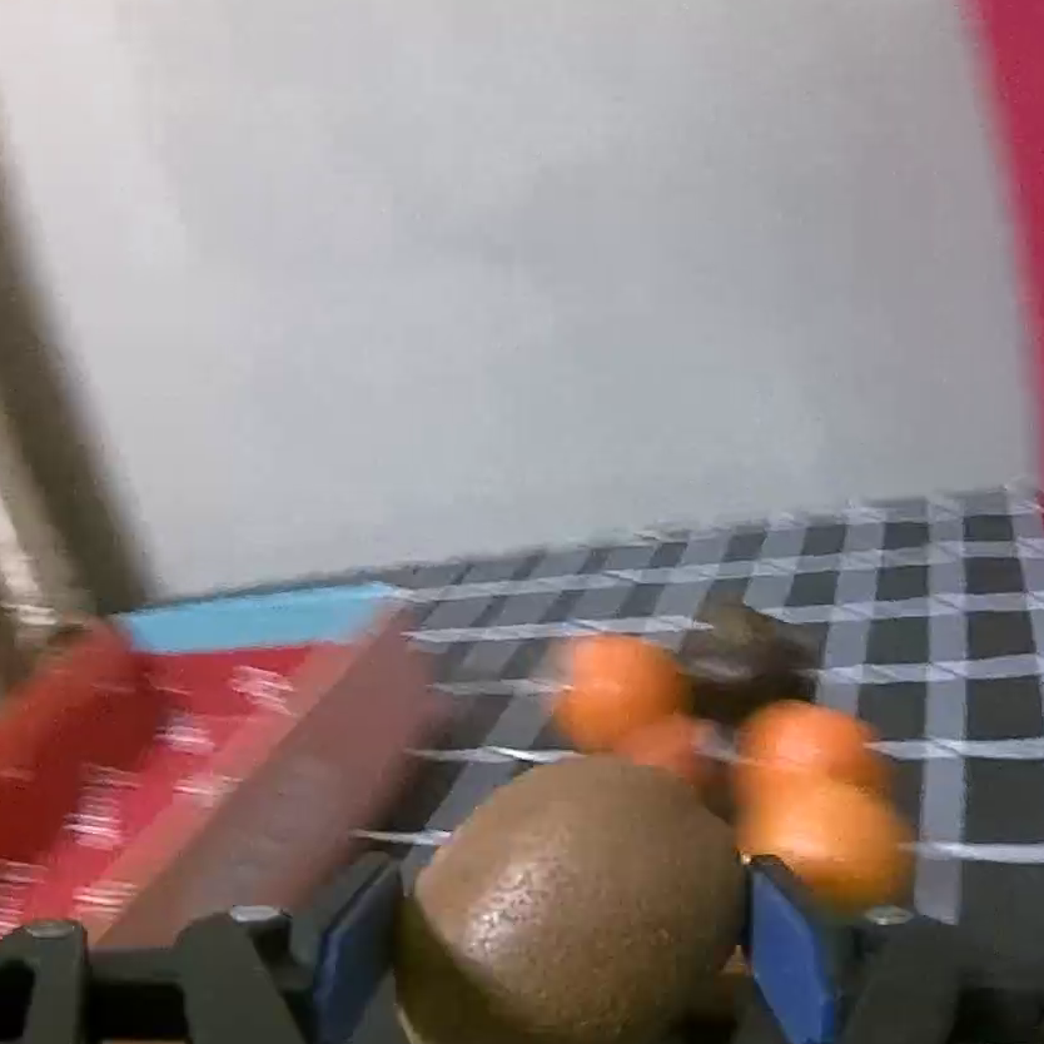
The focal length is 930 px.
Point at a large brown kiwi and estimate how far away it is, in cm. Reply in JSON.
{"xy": [562, 930], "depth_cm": 11.5}
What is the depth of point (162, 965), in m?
0.09
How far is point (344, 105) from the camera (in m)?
0.45
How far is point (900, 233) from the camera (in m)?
0.40
